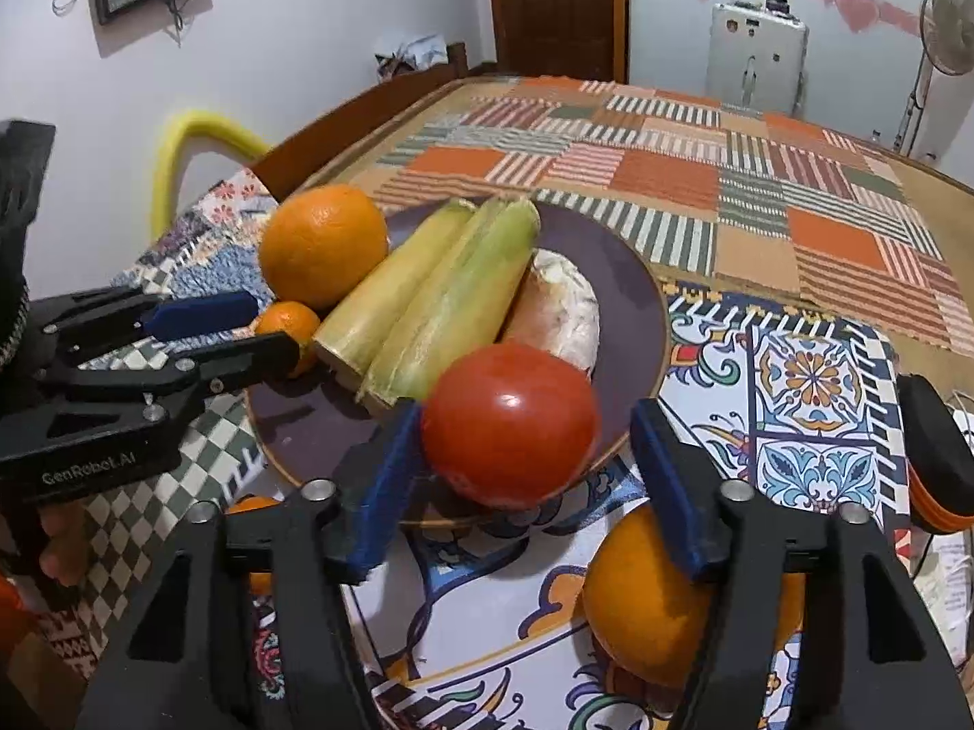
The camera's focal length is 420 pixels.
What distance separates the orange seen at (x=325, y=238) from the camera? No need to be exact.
17 cm
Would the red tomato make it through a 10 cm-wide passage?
yep
